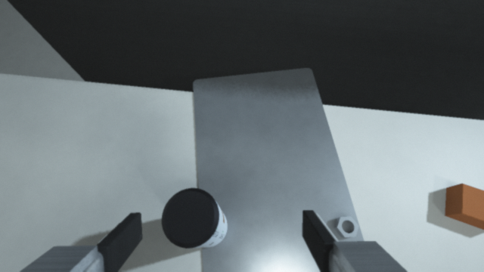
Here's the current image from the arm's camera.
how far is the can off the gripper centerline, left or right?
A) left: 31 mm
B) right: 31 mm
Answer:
A
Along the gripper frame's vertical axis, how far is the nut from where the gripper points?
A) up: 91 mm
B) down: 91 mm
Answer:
B
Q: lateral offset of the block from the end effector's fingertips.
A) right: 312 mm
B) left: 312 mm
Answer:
A
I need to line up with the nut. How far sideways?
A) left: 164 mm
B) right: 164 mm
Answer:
B
